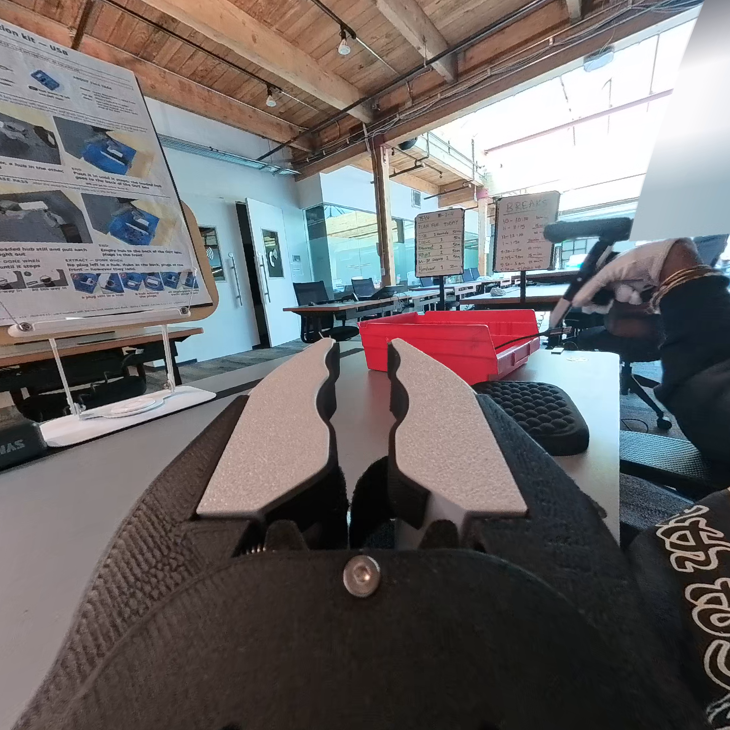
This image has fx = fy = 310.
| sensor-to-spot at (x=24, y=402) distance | 1560 millimeters |
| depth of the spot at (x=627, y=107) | 4119 millimeters |
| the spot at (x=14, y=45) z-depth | 438 millimeters |
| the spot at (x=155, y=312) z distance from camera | 500 millimeters |
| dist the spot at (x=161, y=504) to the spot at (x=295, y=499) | 28 millimeters |
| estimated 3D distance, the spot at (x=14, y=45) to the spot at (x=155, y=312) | 410 millimeters |
